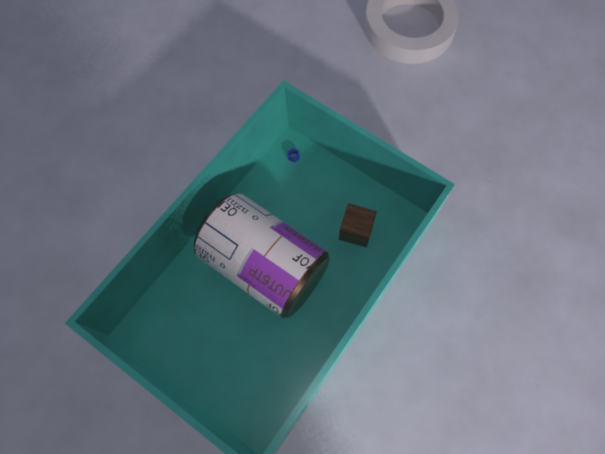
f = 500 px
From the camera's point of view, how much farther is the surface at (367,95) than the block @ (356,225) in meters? 0.094
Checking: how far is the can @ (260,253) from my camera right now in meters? 0.434
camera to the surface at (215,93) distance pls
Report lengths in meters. 0.588
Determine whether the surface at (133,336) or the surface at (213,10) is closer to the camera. surface at (133,336)
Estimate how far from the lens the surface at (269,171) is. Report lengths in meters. 0.545
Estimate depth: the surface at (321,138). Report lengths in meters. 0.538
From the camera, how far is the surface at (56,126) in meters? 0.577
